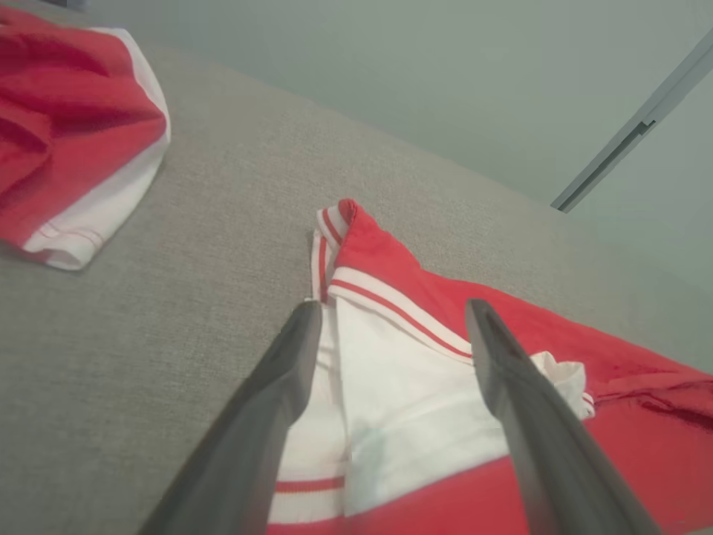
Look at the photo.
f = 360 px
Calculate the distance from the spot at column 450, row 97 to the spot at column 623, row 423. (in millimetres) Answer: 638
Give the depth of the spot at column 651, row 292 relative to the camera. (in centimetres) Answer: 40.6
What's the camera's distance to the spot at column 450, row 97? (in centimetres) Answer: 69.3
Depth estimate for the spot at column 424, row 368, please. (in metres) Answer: 0.176
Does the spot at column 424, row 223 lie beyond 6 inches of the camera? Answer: Yes.
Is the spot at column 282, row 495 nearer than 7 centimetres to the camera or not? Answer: No.
